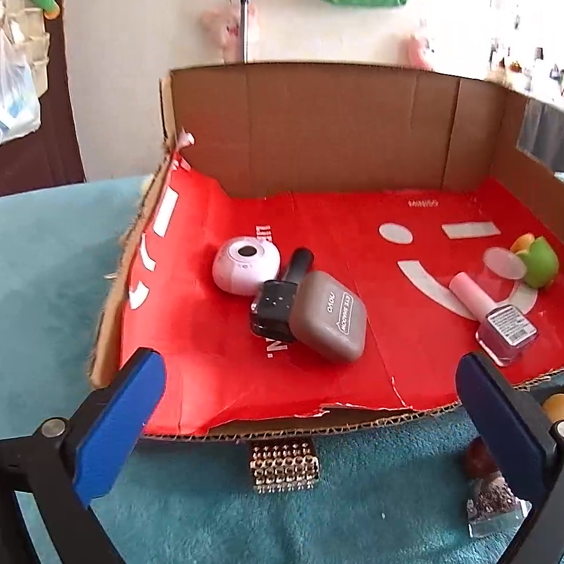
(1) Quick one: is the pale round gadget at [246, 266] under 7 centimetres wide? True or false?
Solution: True.
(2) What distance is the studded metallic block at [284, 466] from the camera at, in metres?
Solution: 0.136 metres.
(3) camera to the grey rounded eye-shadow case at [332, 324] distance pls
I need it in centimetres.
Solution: 19.2 centimetres.
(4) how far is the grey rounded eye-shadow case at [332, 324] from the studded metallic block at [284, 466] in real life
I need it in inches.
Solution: 3.2 inches.
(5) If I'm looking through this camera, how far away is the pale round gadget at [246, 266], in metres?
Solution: 0.237 metres.
